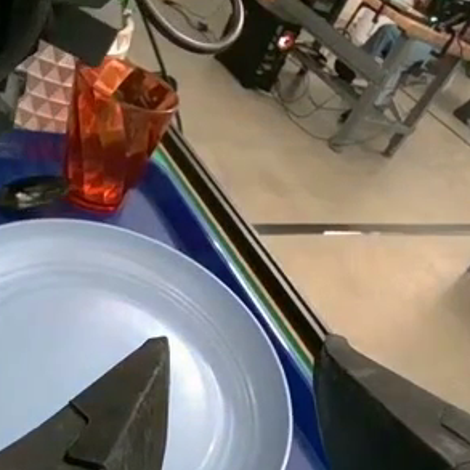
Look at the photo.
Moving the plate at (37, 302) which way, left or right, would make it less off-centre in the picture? right
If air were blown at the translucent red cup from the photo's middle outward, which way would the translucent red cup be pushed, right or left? left
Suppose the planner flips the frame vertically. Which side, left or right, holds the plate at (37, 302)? left
